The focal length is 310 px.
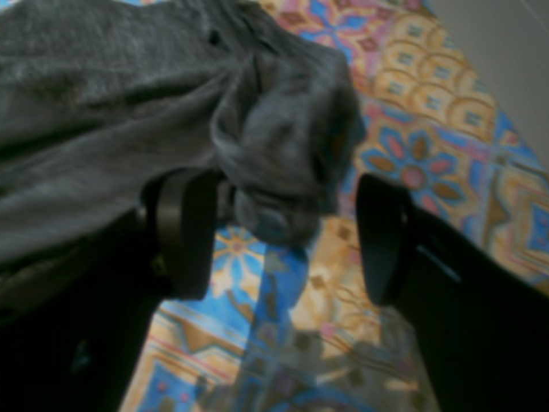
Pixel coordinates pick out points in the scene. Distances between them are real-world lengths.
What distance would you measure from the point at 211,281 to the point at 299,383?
7.5 cm

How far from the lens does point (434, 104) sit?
221 mm

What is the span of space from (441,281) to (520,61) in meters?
0.256

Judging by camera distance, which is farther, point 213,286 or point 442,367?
point 213,286

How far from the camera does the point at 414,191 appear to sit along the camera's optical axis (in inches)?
7.97

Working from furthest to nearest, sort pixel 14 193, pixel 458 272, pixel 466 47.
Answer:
pixel 466 47 → pixel 14 193 → pixel 458 272

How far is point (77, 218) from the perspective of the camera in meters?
0.169

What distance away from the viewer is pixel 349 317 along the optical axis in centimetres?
18.0

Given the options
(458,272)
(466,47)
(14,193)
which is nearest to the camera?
(458,272)

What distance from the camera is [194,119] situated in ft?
0.605

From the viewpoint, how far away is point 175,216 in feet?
0.270

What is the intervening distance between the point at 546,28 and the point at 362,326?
0.277 meters

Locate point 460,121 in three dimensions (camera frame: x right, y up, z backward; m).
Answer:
(0.131, 0.060, -0.218)

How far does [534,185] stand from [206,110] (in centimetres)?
21.8

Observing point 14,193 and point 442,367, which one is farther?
point 14,193

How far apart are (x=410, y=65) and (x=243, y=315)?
0.696ft

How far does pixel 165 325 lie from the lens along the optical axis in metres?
0.179

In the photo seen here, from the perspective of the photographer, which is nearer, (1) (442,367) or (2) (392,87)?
(1) (442,367)

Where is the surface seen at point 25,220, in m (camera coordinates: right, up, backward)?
(-0.131, -0.007, -0.166)

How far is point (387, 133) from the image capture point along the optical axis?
21.5 cm

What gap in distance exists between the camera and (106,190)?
17.3 cm

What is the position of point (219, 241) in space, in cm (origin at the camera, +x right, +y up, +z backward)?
(-3.4, -2.2, -19.3)

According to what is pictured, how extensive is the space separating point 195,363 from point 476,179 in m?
0.208
